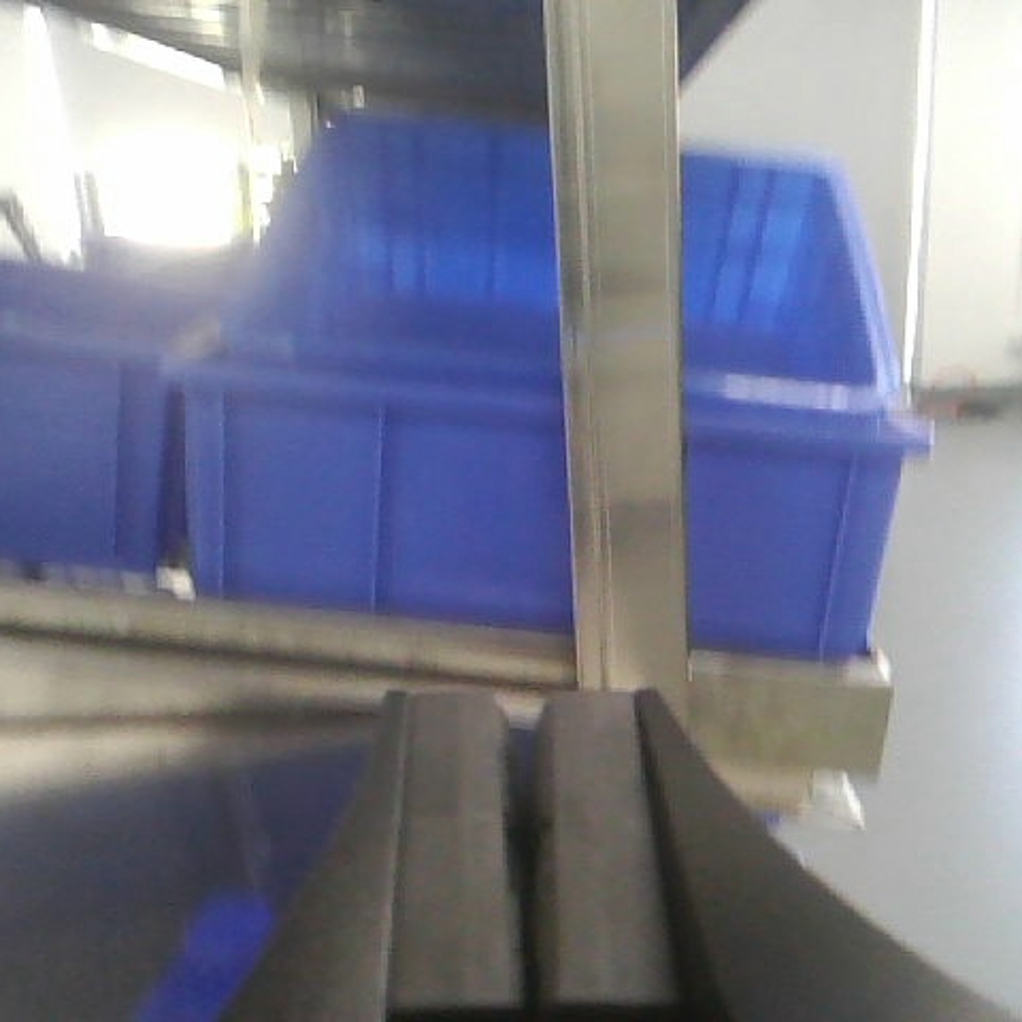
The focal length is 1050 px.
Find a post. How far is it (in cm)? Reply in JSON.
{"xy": [622, 341], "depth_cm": 55.7}
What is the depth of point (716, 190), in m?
0.863
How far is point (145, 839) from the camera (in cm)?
51.8
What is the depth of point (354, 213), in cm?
86.9
